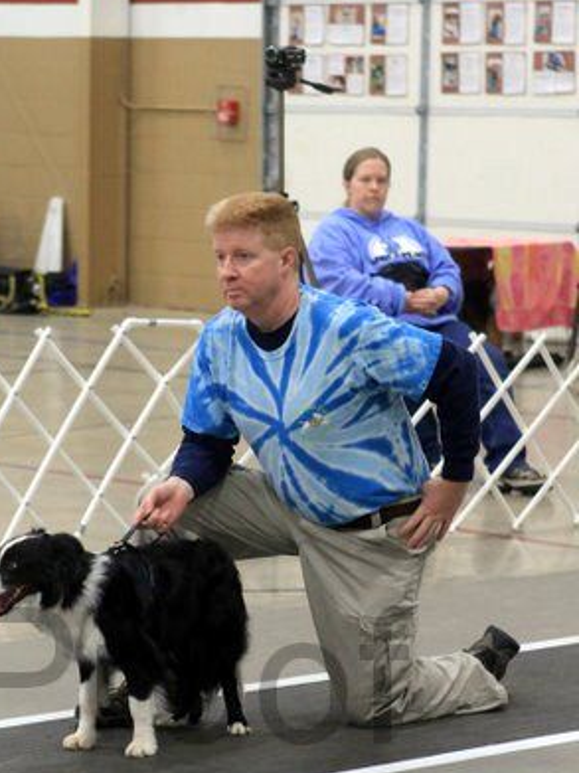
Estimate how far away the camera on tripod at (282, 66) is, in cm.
794.1
